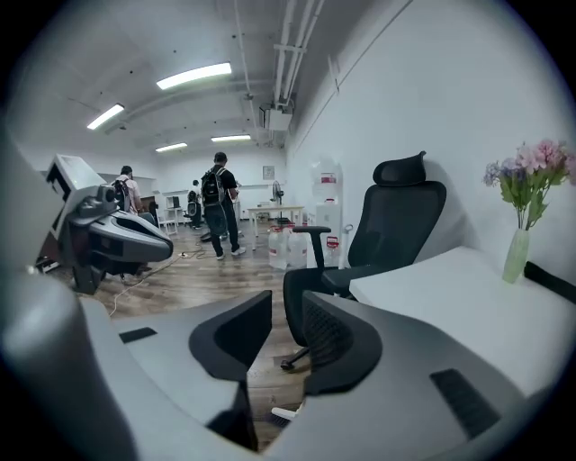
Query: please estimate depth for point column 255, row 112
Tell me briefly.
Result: 9.5 feet from the camera.
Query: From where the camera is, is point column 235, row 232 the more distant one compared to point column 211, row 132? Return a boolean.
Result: False
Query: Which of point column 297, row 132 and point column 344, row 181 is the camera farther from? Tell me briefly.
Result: Point column 297, row 132 is further.
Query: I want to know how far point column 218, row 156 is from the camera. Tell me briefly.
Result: Roughly 6.3 feet from the viewpoint.
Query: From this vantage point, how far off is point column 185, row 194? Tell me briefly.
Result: Its depth is about 15.6 feet.
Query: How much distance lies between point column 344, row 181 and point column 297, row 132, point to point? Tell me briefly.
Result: roughly 8.6 feet
